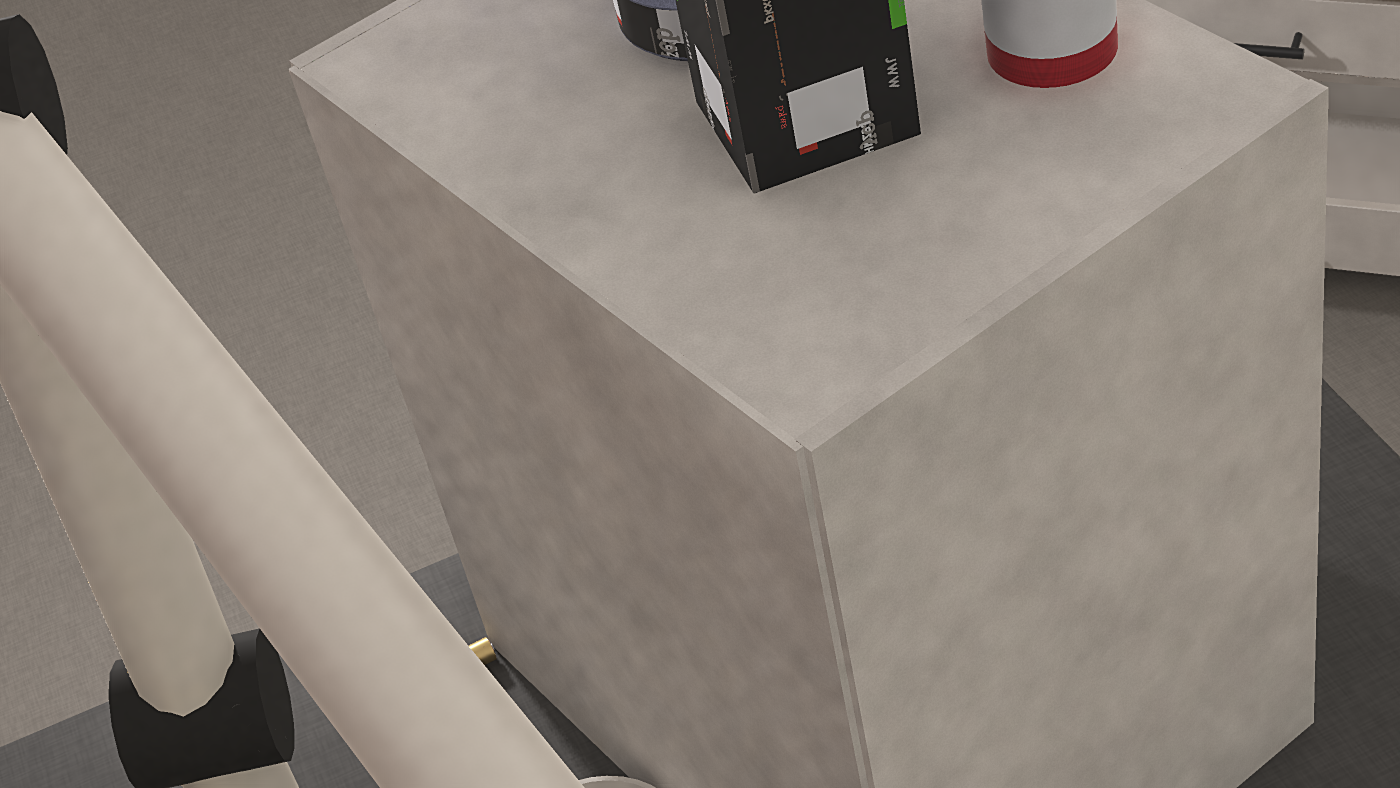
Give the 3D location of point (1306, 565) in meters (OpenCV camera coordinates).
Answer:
(0.294, 0.083, 1.132)

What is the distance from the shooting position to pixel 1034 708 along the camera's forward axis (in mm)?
1032

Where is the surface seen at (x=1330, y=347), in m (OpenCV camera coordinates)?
(0.691, -0.051, 2.560)

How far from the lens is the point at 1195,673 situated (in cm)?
111.3

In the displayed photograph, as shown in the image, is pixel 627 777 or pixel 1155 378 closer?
pixel 1155 378

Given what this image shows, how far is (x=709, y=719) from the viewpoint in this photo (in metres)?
1.100

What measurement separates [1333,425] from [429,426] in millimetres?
537

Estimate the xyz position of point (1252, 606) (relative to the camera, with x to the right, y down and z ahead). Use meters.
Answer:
(0.264, 0.102, 1.116)

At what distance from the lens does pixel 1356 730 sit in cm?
121.5

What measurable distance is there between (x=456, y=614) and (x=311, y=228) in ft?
5.620

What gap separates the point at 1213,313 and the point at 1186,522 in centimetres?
11.4

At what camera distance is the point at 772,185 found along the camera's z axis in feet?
3.130

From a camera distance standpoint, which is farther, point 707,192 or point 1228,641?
point 1228,641

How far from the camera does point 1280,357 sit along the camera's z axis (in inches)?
40.17

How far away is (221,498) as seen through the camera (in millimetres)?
774

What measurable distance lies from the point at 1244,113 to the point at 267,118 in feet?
7.978

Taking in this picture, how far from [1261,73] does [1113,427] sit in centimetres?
15.7

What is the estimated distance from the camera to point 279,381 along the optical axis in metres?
2.811

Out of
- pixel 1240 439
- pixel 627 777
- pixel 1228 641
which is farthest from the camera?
pixel 627 777

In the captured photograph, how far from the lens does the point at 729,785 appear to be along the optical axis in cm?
113.1

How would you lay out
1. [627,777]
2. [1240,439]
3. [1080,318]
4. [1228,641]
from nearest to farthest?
[1080,318] < [1240,439] < [1228,641] < [627,777]

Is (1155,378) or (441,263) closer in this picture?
(1155,378)

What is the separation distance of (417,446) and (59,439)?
1.704 metres
